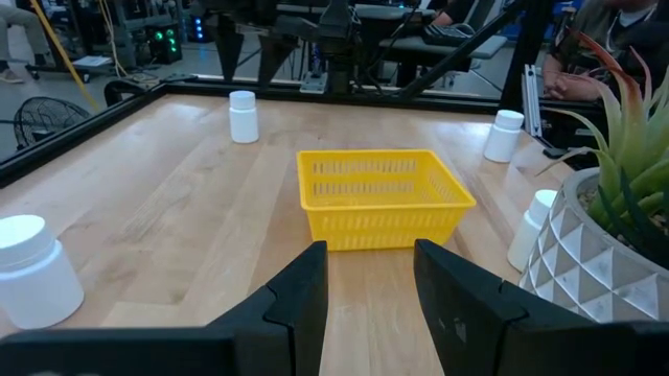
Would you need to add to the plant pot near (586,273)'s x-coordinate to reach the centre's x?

no

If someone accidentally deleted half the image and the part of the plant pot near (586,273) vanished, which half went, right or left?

right

